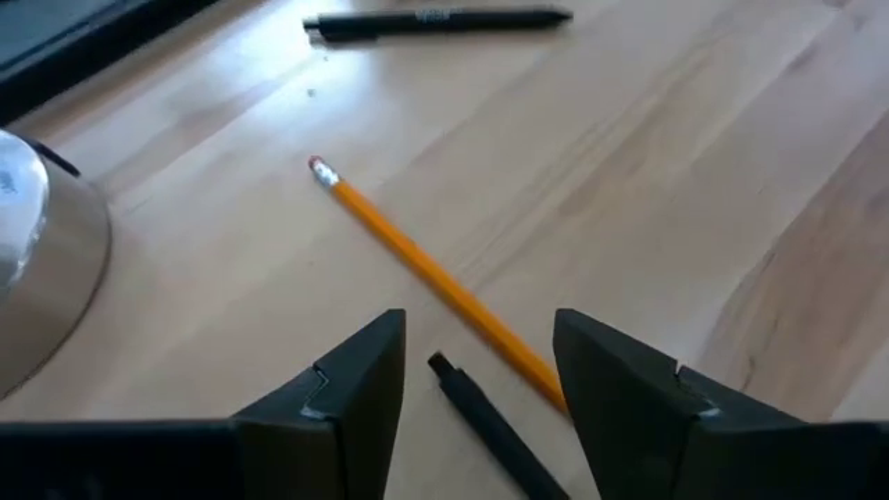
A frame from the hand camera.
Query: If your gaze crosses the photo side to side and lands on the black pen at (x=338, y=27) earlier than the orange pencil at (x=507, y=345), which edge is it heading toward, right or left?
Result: right
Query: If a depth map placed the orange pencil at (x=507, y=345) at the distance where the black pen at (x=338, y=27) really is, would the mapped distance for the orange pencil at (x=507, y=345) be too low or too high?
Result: too high
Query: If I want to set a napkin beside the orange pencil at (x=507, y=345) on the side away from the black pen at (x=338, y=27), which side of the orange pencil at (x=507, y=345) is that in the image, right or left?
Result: right
